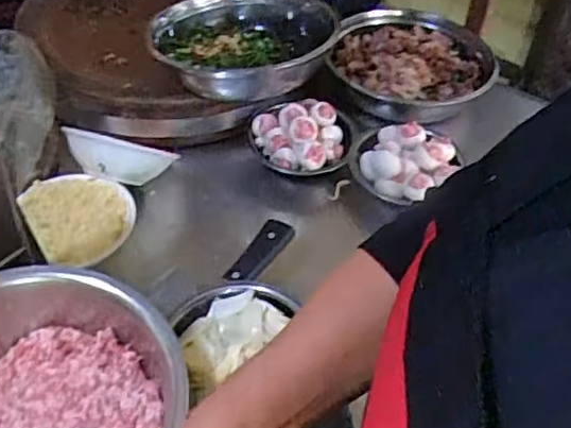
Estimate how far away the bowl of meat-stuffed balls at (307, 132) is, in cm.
85.3
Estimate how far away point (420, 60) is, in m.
0.984
